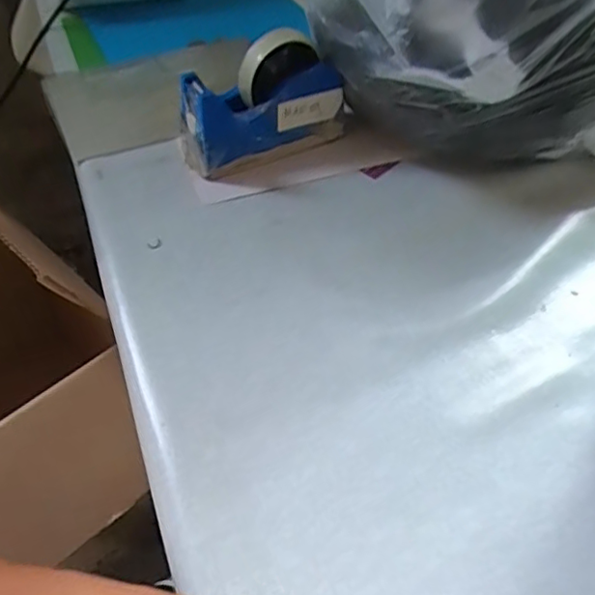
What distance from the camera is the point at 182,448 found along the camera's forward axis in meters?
0.401

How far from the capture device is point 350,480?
1.279 feet

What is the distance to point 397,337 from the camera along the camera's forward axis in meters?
0.472

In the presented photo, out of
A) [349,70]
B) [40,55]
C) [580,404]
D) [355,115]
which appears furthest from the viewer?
[40,55]

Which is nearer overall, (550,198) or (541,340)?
(541,340)

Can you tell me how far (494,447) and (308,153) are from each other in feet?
1.120

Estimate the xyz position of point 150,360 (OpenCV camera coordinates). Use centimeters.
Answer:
(-11.1, 4.8, 44.5)

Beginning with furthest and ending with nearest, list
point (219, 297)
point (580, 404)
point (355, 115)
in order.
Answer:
1. point (355, 115)
2. point (219, 297)
3. point (580, 404)

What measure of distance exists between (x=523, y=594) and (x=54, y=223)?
45.25 inches

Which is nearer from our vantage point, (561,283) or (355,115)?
(561,283)

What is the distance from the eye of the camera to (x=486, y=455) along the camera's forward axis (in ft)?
1.320

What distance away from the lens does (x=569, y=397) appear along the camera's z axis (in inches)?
17.13

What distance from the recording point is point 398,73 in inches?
18.60

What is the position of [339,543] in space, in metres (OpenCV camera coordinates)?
(0.026, 0.154, 0.368)

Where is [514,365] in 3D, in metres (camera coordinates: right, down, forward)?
(0.166, 0.052, 0.449)

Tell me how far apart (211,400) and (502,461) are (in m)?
0.207

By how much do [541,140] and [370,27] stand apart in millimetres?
201

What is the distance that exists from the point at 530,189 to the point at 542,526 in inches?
13.09

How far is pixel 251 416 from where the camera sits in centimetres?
41.6

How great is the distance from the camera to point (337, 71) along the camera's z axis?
569 millimetres

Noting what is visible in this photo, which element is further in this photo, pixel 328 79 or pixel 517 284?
pixel 328 79

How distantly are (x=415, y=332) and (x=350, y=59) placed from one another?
256 millimetres

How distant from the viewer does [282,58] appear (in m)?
0.548
